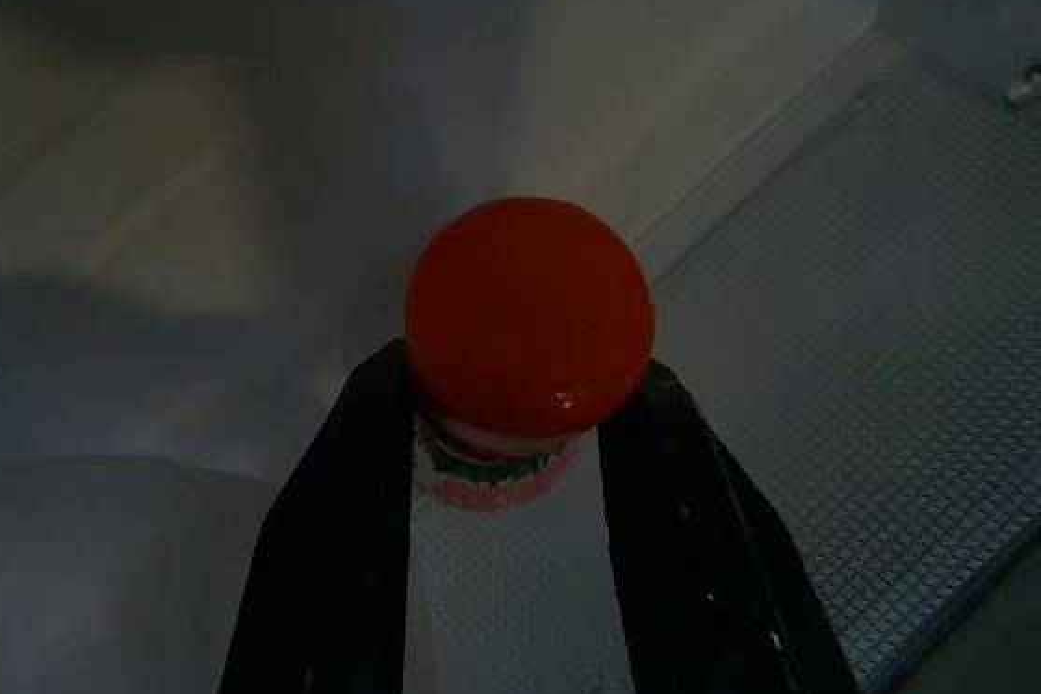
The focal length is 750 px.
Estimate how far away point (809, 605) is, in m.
0.067
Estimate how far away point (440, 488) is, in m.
0.108
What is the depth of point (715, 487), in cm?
7.6
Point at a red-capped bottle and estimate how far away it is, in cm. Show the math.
Position in the image: (529, 316)
Endpoints: (409, 352), (650, 352)
Apparent size = 650 - 409 = 241 px
Physical size ≈ 2.6 cm
Depth = focal length · physical size / apparent size = 750 · 2.6 / 241 = 8.1 cm
